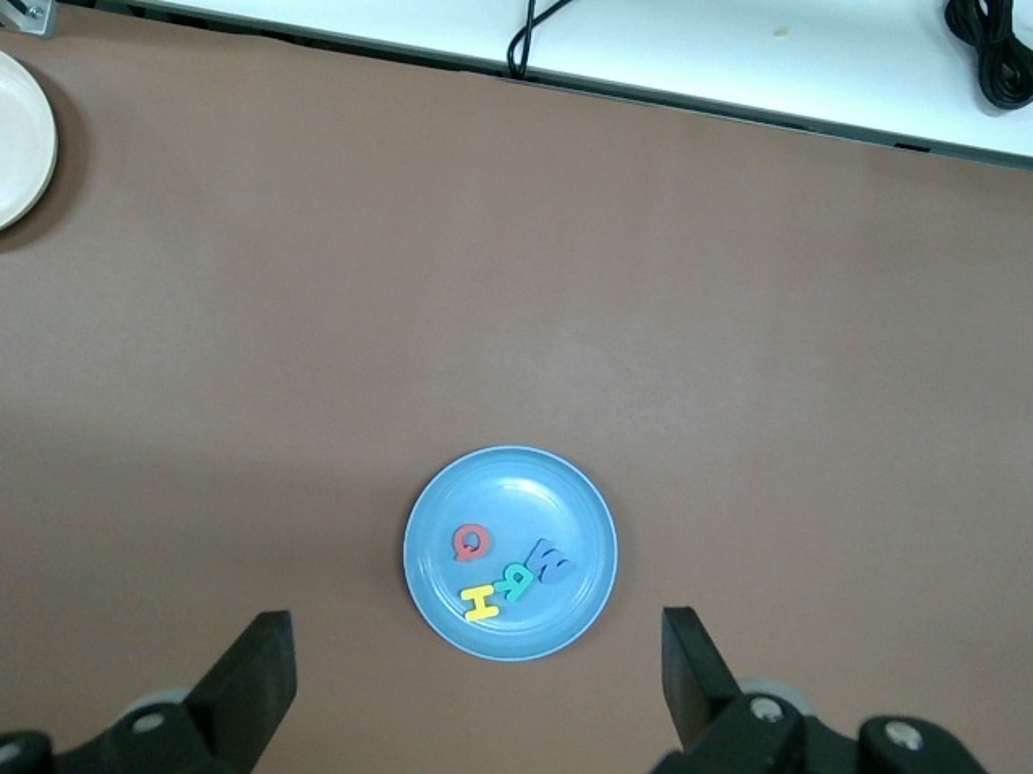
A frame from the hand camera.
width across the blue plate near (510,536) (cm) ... 19.7
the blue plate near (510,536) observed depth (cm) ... 59.2
